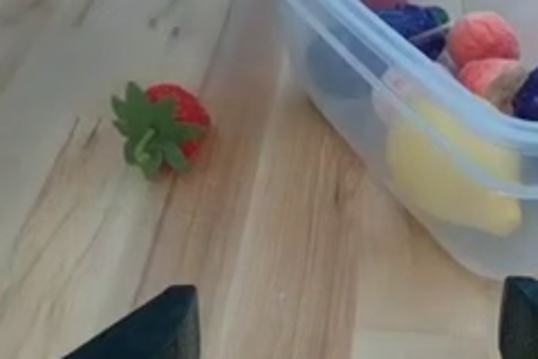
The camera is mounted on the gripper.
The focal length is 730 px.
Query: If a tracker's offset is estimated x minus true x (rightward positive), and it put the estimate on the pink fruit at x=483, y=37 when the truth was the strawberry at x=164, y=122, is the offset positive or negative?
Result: Positive
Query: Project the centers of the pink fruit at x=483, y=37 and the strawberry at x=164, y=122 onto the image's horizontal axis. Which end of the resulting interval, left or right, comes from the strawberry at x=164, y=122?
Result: Left
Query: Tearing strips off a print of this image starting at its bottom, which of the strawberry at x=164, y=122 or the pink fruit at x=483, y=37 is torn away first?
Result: The strawberry
